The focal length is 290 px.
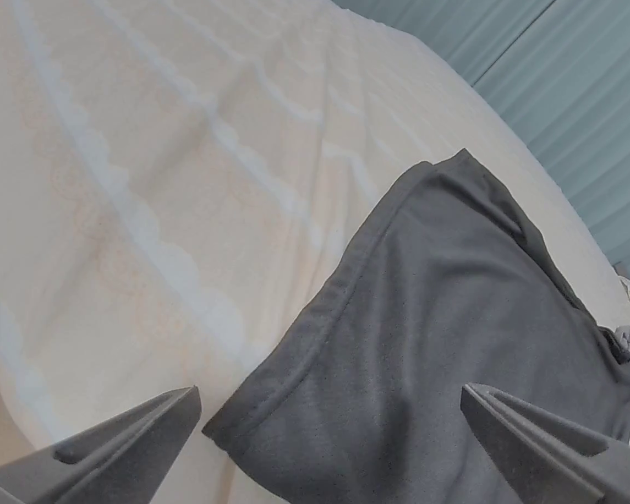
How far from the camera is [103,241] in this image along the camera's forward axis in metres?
0.106

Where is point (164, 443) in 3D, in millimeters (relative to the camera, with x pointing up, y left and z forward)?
(-55, 44, 68)

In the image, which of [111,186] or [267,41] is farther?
[267,41]

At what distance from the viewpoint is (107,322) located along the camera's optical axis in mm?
94

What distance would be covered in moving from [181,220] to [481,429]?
5.70 inches

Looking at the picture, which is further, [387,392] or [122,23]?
[122,23]

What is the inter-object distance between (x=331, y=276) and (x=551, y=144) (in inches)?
63.37

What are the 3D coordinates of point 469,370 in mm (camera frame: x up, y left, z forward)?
(-75, -96, 157)

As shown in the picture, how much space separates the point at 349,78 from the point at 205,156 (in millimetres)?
236

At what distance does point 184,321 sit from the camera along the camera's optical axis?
10.8 cm

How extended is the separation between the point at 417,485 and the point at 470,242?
7.91 inches

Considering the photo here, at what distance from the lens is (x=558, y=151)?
1092mm

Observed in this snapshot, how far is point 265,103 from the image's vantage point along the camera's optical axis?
0.200 metres

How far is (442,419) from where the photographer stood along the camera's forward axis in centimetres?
12.9

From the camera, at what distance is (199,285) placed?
0.118 metres

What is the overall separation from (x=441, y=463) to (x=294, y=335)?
102mm

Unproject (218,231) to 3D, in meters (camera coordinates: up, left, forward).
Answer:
(0.010, 0.047, 0.135)

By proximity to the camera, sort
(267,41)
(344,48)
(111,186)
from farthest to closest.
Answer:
(344,48) > (267,41) > (111,186)

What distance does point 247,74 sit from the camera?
8.27 inches

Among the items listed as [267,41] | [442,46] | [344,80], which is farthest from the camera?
[442,46]

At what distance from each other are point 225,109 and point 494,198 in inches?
12.68

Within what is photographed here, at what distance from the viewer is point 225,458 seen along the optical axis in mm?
86

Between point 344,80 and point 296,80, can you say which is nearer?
point 296,80
